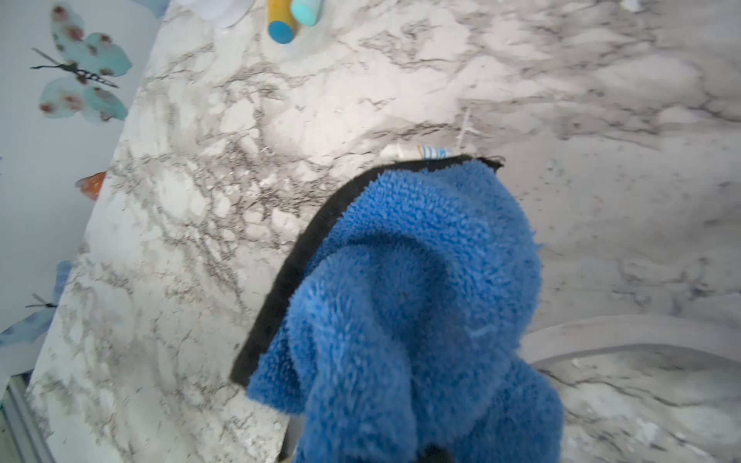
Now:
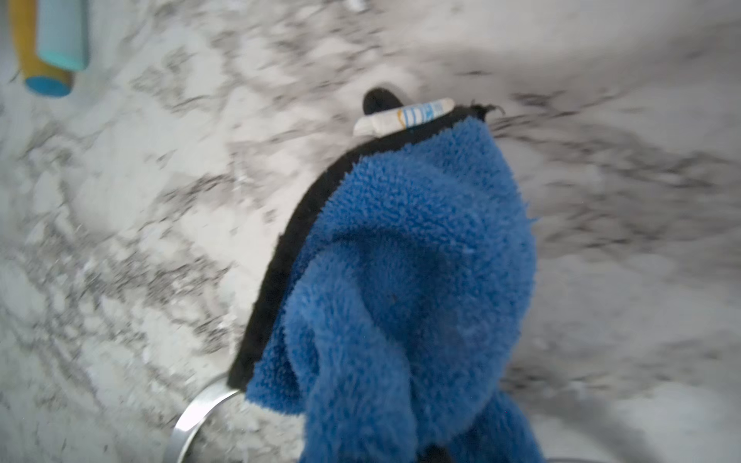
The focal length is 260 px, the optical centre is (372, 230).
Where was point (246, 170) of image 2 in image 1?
[474, 123]
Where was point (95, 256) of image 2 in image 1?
[276, 174]
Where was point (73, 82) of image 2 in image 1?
[297, 34]
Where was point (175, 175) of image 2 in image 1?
[390, 118]
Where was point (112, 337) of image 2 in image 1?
[276, 246]
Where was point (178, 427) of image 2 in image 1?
hidden
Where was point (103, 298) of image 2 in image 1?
[275, 210]
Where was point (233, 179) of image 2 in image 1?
[457, 129]
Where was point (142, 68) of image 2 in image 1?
[377, 31]
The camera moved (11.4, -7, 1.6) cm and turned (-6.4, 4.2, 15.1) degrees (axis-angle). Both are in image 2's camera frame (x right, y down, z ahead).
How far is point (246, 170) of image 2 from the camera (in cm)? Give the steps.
Same point in image 1: (474, 123)
Lens distortion: small, but non-square pixels can throw off triangulation
Depth by eye ≈ 16.0 cm
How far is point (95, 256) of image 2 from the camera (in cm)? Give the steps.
Same point in image 1: (276, 174)
Lens distortion: small
With the camera's turn undone = (276, 174) rotated by (6.4, -4.2, -15.1) degrees = (235, 172)
Shift in x = 235 - 95 = 140 px
Pixels from centre = 235 - 372 = -137 px
Depth = (focal length × move right - pixels from centre × move ahead) / shift = (260 × 11.4 - (-137) × 1.6) / 140 = (2964 - (-219.2)) / 140 = 3183.2 / 140 = 22.7 cm
